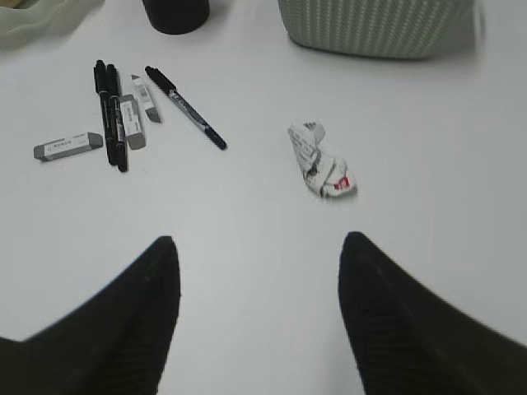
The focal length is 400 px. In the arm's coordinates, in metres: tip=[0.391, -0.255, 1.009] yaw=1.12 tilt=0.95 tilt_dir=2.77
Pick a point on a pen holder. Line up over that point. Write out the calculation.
Pen holder: pixel (173, 16)
Going straight down, the gripper lands at: (285, 355)
Error right in the picture ≈ -0.112 m
Error up in the picture ≈ 0.353 m
Picture right, in the arm's axes = (cos(yaw), sin(yaw)) = (cos(1.12), sin(1.12)) = (0.436, 0.900)
Picture up, in the arm's axes = (-sin(yaw), cos(yaw)) = (-0.900, 0.436)
Move = error right · picture right + error up · picture up = -0.112 · (0.436, 0.900) + 0.353 · (-0.900, 0.436) = (-0.367, 0.053) m
New position = tip + move = (0.391, -0.255) + (-0.367, 0.053) = (0.024, -0.202) m
Distance to move = √((-0.367)² + 0.053²) = 0.371 m
Already lined up (within 0.02 m)? 0.371 ≥ 0.02, so no
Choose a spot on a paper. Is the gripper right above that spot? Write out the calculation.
Paper: pixel (328, 177)
Going straight down, the gripper lands at: (285, 355)
Error right in the picture ≈ 0.045 m
Error up in the picture ≈ 0.150 m
Picture right, in the arm's axes = (cos(yaw), sin(yaw)) = (cos(1.12), sin(1.12)) = (0.436, 0.900)
Picture up, in the arm's axes = (-sin(yaw), cos(yaw)) = (-0.900, 0.436)
Move = error right · picture right + error up · picture up = 0.045 · (0.436, 0.900) + 0.150 · (-0.900, 0.436) = (-0.115, 0.106) m
New position = tip + move = (0.391, -0.255) + (-0.115, 0.106) = (0.276, -0.149) m
Distance to move = √((-0.115)² + 0.106²) = 0.156 m
Lined up (within 0.02 m)? 0.156 ≥ 0.02, so no
